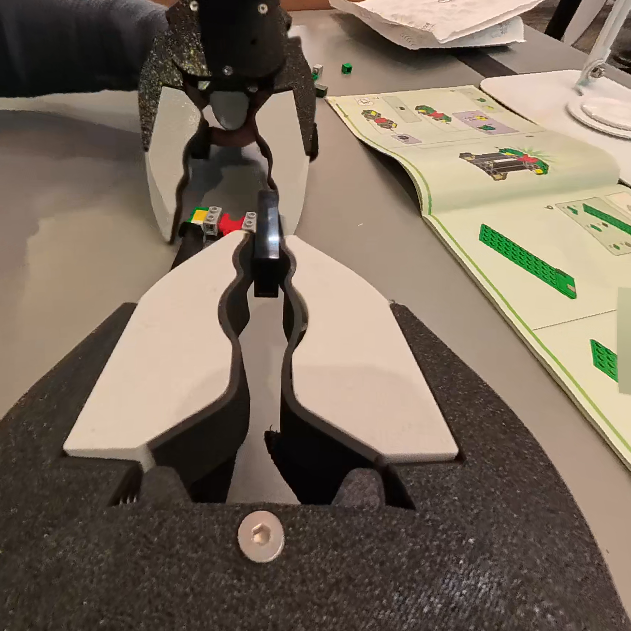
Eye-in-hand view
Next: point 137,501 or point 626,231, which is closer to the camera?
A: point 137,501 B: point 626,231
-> A
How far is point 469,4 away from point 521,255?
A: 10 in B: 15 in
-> B
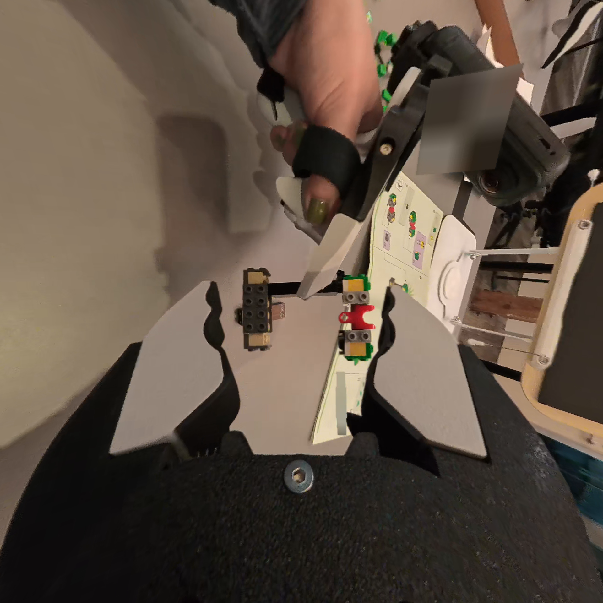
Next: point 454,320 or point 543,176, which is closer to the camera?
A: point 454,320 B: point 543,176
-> B
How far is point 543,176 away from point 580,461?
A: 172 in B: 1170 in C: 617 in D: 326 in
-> A
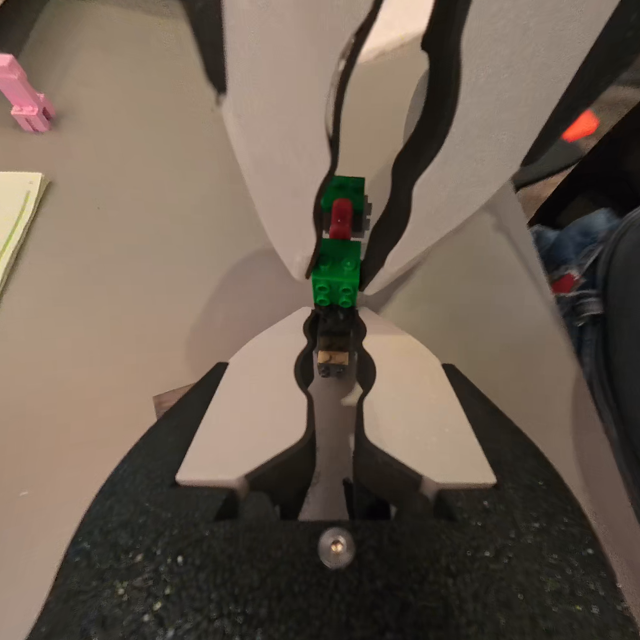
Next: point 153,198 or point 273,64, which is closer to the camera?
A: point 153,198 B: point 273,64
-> B
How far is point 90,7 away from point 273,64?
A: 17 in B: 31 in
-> A
